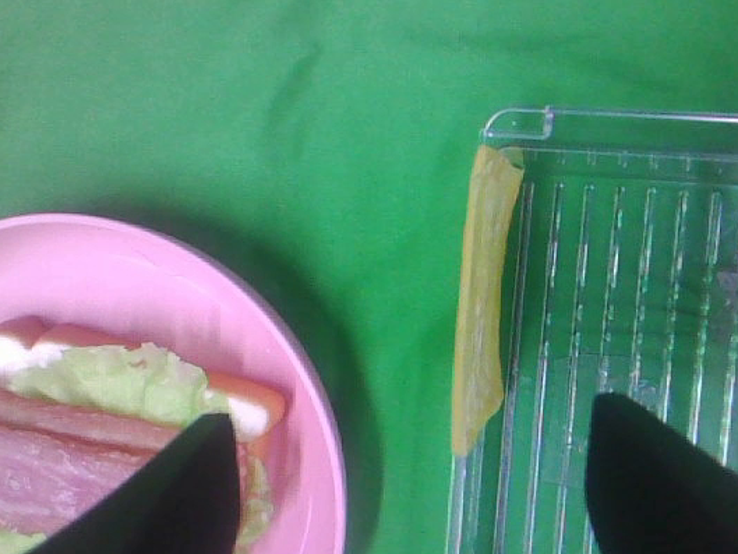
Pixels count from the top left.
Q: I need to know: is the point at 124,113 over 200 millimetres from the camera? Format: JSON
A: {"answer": true}
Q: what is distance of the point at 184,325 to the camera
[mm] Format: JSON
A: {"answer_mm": 284}
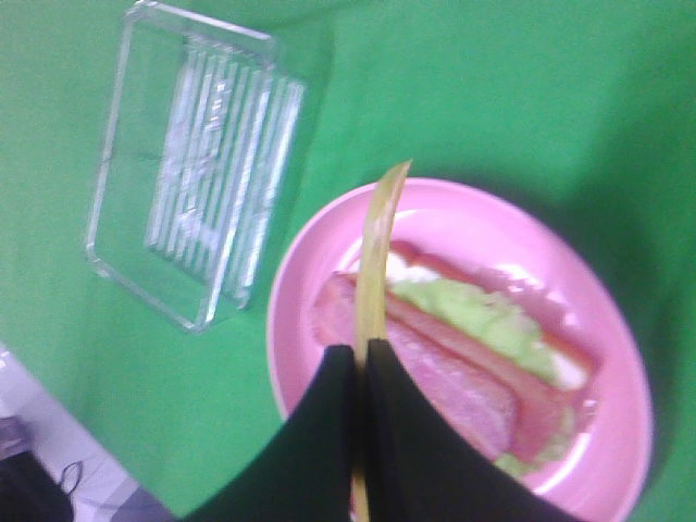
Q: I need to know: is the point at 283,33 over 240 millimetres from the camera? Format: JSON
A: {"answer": true}
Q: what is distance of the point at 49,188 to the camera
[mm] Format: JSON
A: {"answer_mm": 517}
